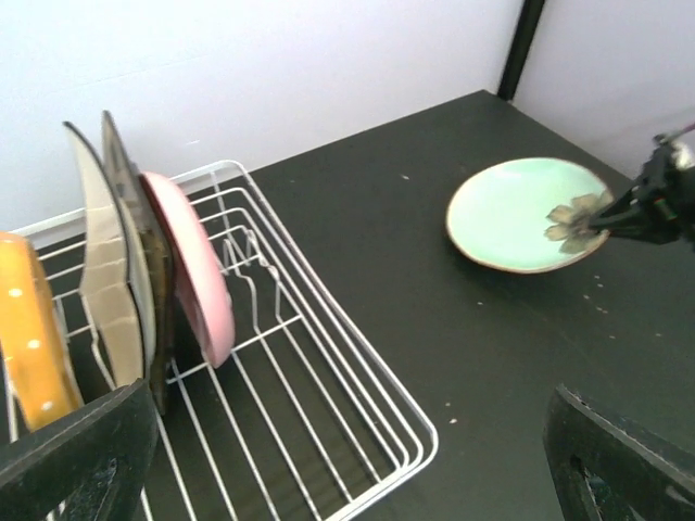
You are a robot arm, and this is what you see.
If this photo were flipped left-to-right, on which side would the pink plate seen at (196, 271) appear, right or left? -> right
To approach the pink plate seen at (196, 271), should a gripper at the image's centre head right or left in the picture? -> left
